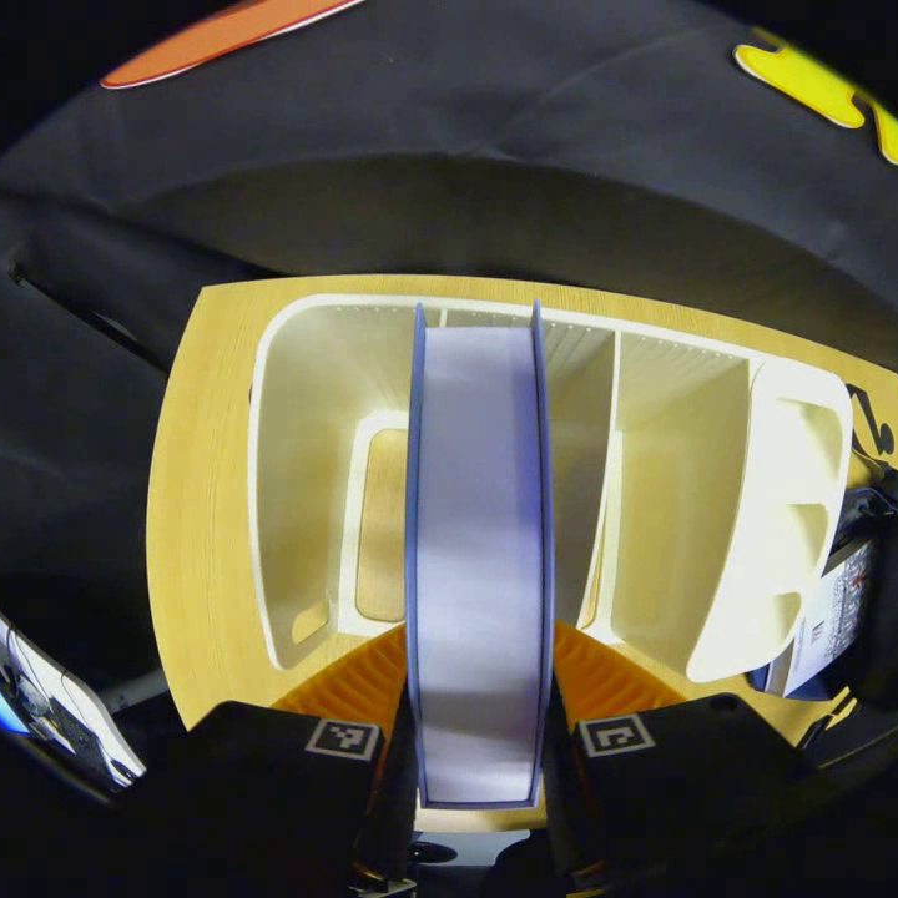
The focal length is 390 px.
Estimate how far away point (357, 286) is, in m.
0.344
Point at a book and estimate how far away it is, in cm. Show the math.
Location: (480, 536)
Opposite edges: (405, 559), (552, 556)
Span in the image = √((552 - 405)² + (559 - 556)²) = 147 px
Real span ≈ 4.0 cm
Distance from the camera = focal length × real span / span in the image = 390 × 4.0 / 147 = 10.6 cm
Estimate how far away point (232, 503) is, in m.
0.300
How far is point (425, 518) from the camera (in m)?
0.105
